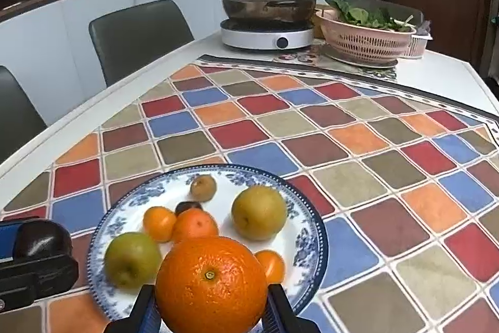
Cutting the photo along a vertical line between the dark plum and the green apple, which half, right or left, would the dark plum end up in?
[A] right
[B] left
B

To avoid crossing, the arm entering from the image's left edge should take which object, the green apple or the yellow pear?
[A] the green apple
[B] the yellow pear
A

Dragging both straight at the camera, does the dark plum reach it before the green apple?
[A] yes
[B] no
A

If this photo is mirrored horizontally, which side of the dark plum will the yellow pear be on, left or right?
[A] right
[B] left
B

